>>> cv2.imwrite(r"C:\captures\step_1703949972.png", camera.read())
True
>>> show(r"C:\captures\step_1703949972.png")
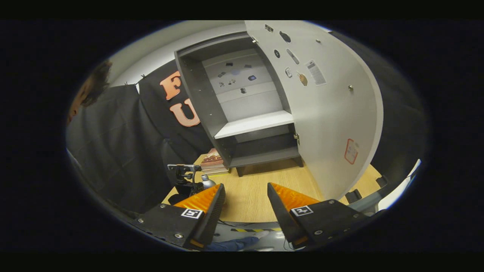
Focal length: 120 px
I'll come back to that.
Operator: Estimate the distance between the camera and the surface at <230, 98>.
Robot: Maybe 77.5 cm.
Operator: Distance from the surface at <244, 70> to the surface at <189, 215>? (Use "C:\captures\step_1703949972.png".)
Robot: Looks like 91.2 cm.
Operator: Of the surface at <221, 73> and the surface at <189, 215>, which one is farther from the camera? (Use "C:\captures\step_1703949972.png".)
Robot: The more distant is the surface at <221, 73>.
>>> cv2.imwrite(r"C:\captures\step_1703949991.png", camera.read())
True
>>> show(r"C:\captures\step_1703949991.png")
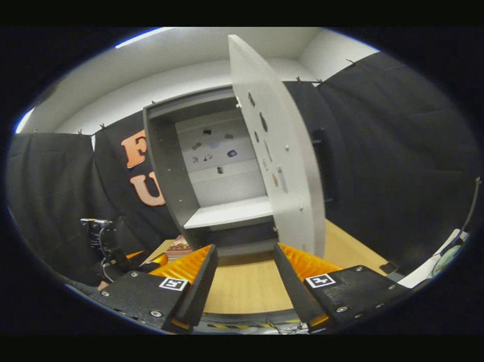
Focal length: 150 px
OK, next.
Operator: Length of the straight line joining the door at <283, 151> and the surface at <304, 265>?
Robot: Best guess: 17.1 cm.
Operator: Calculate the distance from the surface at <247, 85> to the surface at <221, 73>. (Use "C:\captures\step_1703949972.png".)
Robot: Around 22.4 cm, point to point.
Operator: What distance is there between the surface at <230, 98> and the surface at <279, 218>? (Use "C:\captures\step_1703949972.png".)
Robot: Roughly 84.8 cm in a straight line.
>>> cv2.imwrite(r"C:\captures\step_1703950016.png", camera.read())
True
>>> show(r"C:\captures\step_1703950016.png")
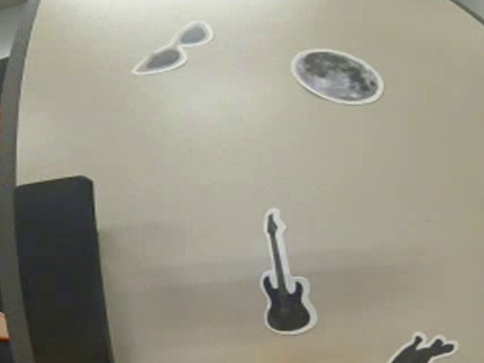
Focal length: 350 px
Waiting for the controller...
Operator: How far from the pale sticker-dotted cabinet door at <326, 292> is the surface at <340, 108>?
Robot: Around 10.9 cm, point to point.
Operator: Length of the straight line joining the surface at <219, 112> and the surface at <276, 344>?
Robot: Around 12.8 cm, point to point.
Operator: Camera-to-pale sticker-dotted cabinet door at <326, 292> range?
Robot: Looks like 14.7 cm.
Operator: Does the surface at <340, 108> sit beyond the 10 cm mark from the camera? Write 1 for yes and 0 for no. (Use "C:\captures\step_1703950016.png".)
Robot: 1
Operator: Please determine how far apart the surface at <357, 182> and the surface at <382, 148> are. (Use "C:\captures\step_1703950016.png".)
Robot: Around 3.2 cm.
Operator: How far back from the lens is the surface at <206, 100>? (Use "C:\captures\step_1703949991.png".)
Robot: 55.9 cm or so.
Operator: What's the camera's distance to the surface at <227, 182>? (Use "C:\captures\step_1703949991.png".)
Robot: Roughly 93.8 cm.
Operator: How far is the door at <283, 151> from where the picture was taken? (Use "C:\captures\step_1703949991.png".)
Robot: Looks like 21.1 cm.
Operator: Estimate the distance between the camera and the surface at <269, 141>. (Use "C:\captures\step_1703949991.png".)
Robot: About 26.7 cm.
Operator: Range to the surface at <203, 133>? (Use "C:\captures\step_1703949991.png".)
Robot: About 87.3 cm.
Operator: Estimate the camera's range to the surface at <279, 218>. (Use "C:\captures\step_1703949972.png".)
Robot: Looks like 8.2 cm.
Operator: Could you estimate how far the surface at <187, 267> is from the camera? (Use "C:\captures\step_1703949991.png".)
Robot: The camera is 9.4 cm from the surface at <187, 267>.
